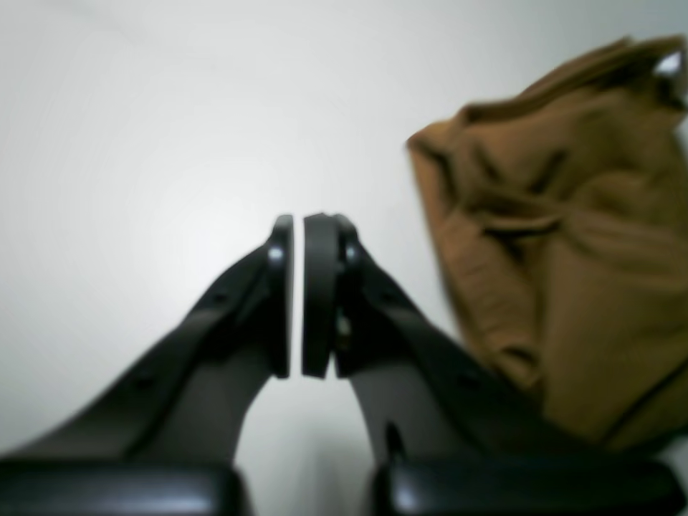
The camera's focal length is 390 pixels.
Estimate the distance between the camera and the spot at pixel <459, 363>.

0.069 m.

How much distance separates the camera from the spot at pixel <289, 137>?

0.278 m.

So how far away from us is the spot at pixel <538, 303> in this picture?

0.229 m.

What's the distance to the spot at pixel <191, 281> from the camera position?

0.229 m.

